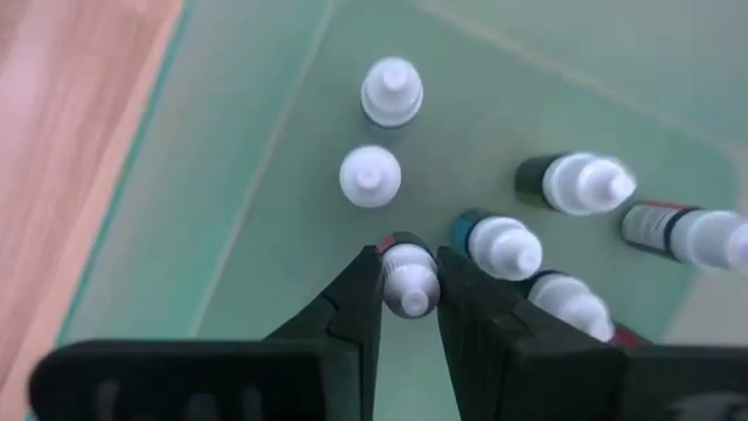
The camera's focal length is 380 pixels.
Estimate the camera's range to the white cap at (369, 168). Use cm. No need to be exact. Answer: 10 cm.
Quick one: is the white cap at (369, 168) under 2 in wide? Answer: Yes.
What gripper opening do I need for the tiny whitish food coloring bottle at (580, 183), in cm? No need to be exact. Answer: 2 cm.
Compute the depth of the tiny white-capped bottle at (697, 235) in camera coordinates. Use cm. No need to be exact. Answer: 11 cm.
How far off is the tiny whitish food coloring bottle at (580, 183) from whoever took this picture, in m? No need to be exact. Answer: 0.10 m.
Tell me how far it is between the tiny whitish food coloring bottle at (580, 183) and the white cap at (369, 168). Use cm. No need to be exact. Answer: 6 cm.
